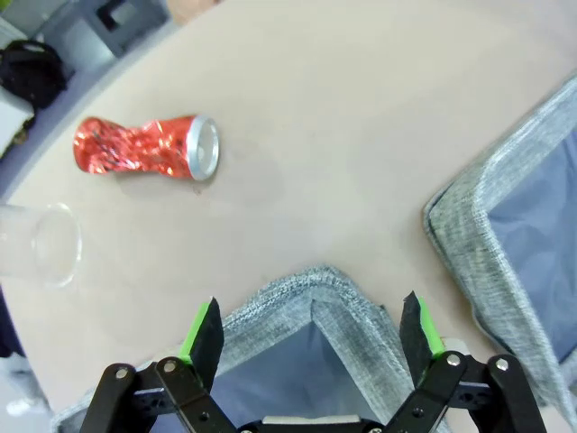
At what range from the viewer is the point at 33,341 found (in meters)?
0.289

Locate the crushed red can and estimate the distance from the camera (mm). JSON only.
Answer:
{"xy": [149, 147], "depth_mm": 230}

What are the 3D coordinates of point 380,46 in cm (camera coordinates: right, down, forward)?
(8.0, -15.5, 25.4)

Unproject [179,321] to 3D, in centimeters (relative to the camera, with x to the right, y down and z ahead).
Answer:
(-9.4, 8.5, 25.8)

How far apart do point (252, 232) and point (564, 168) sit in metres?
0.278

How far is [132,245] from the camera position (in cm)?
27.4

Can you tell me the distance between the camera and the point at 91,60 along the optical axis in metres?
1.399

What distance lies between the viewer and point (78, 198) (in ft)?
0.958

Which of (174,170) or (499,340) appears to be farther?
(174,170)

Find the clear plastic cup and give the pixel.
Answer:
[41,244]

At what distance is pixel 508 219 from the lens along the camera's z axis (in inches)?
8.49

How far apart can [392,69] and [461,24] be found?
0.316ft

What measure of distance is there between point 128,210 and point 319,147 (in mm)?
181

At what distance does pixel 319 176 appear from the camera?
25.2 cm

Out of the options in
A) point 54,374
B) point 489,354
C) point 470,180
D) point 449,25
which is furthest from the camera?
point 54,374

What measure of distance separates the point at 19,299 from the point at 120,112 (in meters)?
0.265

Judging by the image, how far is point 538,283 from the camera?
8.08 inches

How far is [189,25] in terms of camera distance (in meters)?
0.291

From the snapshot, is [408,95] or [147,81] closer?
[408,95]
